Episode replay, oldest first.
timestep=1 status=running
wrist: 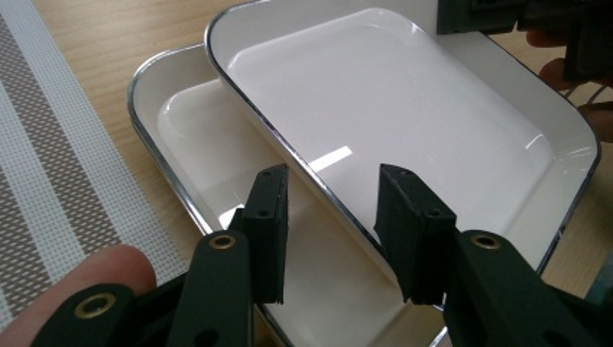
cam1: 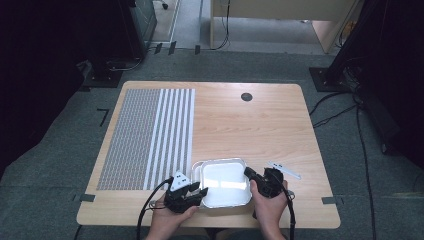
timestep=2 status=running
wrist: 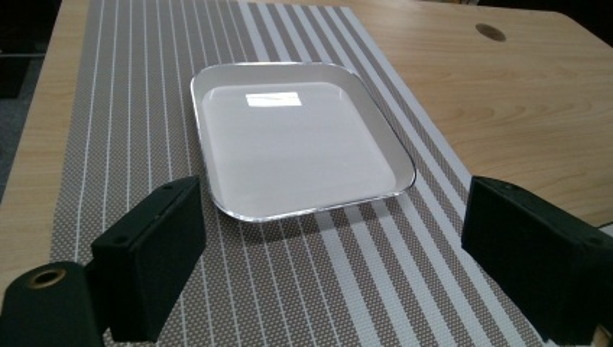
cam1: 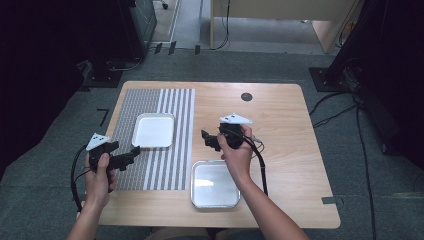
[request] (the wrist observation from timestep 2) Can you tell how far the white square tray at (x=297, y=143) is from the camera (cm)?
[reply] 25.0
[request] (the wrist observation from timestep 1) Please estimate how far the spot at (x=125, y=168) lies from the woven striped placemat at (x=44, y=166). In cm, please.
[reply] 2.8
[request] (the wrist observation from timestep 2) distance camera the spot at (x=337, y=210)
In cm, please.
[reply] 22.0
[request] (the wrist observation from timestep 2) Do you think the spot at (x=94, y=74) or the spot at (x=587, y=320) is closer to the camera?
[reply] spot at (x=587, y=320)
